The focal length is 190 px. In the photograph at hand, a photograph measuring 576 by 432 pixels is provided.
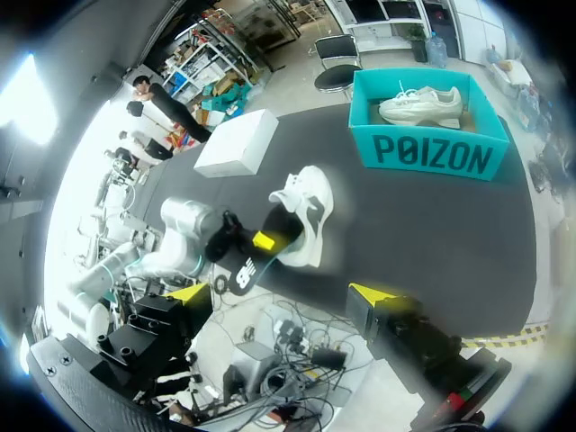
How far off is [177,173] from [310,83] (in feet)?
7.058

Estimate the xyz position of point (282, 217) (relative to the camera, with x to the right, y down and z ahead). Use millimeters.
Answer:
(0, -3, 426)

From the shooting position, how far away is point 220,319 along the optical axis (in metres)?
1.526

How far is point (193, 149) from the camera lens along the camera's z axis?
1275mm

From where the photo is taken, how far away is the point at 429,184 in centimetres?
36.7

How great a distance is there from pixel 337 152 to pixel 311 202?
21.6cm

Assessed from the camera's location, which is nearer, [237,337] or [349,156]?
[349,156]

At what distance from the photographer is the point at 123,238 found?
2998 millimetres

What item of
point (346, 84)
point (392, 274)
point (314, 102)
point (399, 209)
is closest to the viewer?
point (392, 274)

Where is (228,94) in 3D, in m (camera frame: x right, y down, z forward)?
(-0.949, -2.193, 2.737)

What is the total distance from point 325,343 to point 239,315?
80.2 centimetres

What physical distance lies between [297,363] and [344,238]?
0.964m

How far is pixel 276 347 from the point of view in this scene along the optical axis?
40.80 inches

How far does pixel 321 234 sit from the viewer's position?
47.2 cm

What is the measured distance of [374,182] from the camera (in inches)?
18.05

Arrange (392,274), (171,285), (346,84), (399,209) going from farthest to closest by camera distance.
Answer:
(171,285)
(346,84)
(399,209)
(392,274)

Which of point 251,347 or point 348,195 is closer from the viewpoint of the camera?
point 348,195

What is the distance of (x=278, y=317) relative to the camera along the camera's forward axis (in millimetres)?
1148

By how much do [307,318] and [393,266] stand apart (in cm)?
85.6

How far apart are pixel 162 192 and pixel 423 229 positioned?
170.3 cm

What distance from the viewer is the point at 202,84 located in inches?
118.72

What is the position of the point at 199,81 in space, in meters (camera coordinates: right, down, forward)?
(-1.742, -2.889, 2.959)
